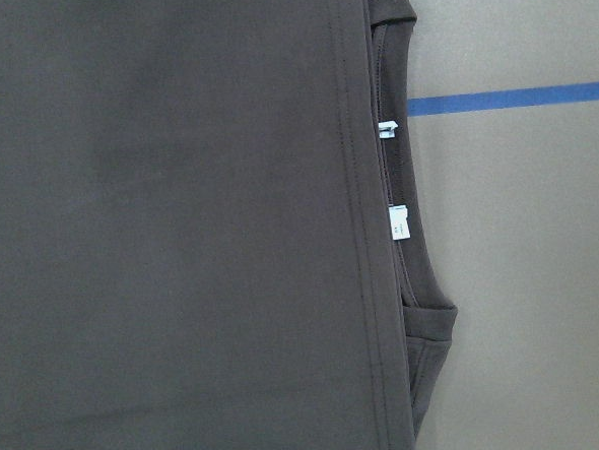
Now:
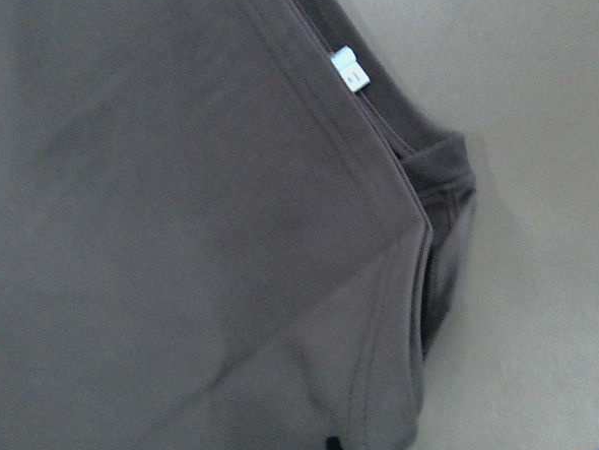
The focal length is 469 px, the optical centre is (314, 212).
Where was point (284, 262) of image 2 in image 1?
out of view
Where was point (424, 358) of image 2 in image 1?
out of view
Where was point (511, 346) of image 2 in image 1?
out of view
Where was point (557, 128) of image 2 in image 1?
out of view
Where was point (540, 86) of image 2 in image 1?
out of view
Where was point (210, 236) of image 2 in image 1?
out of view
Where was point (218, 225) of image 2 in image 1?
out of view
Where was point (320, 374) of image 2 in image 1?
out of view
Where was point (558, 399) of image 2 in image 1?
out of view
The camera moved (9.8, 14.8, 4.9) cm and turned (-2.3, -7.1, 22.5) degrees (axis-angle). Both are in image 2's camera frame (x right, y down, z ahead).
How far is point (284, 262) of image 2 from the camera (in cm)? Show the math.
Match in image 1: out of view, so can't triangulate
Estimated depth ≈ 24.9 cm
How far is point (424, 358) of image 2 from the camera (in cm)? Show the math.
Match in image 1: out of view, so can't triangulate
Estimated depth ≈ 23.0 cm
